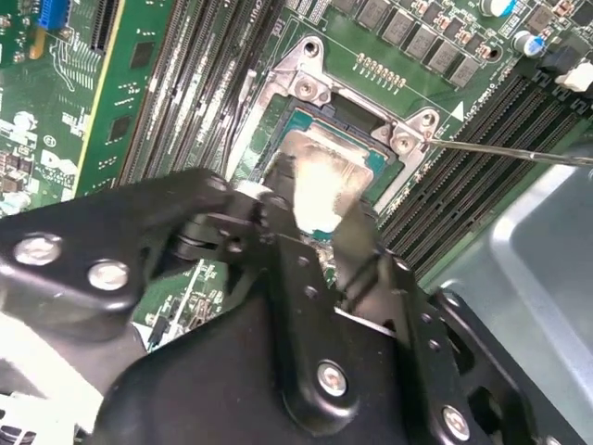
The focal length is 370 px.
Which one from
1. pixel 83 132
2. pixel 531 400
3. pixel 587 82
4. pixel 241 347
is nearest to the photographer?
pixel 241 347

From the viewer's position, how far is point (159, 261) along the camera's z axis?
9.5 centimetres

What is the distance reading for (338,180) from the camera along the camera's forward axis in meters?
0.16

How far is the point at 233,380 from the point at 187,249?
0.153ft

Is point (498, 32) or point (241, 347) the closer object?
point (241, 347)

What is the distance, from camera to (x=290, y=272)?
0.272 feet

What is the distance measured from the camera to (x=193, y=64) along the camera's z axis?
14.0 cm

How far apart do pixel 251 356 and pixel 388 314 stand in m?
0.05

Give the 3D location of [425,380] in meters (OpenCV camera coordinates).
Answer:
(0.026, 0.032, 0.073)

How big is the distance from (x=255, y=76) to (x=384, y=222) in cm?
9.1

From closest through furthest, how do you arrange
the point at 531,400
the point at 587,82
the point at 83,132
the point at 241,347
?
the point at 241,347, the point at 531,400, the point at 587,82, the point at 83,132

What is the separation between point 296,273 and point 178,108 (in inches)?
3.91

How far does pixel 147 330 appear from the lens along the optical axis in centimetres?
22.9

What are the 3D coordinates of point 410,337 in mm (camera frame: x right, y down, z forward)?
(27, 27, 85)

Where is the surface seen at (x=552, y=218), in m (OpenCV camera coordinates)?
(0.112, -0.001, 0.159)

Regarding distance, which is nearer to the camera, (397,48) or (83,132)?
(397,48)

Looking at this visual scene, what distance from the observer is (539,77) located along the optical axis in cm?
12.9

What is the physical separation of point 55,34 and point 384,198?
0.488ft

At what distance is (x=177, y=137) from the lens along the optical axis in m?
0.16

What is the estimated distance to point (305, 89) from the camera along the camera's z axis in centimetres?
14.2

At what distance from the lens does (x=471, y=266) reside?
185 millimetres

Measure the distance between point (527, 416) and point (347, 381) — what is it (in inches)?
1.98

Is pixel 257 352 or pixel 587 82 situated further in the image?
pixel 587 82
